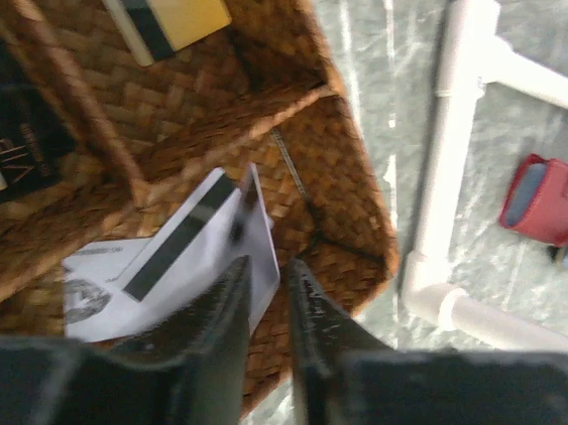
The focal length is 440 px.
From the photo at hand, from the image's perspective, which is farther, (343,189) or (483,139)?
(483,139)

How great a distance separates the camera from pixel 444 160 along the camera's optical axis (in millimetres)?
324

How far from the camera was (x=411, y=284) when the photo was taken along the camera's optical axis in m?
0.338

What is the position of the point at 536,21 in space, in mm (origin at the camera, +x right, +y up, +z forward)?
(227, 172, 387)

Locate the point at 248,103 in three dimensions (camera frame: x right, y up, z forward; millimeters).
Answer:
(-18, 56, 224)

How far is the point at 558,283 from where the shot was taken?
503 mm

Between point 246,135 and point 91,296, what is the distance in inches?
4.88

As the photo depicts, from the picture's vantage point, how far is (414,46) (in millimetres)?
315

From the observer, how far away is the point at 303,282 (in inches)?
4.56

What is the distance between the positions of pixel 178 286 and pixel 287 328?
6.7cm

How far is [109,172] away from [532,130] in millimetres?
389

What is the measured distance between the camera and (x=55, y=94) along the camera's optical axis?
7.86 inches

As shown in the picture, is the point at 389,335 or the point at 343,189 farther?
the point at 389,335

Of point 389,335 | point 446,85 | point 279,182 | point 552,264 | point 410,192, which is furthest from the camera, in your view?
point 552,264

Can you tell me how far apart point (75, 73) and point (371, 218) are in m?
0.155

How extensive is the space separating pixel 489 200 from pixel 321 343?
0.373 metres

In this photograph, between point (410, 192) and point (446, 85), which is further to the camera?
point (410, 192)

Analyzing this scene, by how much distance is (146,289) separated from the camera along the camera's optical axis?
0.240 meters

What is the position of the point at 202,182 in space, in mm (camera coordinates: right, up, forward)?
(-46, 17, 246)

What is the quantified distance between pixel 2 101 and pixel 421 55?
0.268 metres

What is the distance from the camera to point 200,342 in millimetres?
78

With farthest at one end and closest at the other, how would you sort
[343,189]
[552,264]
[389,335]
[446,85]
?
[552,264] → [389,335] → [446,85] → [343,189]

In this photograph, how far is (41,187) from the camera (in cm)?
20.4
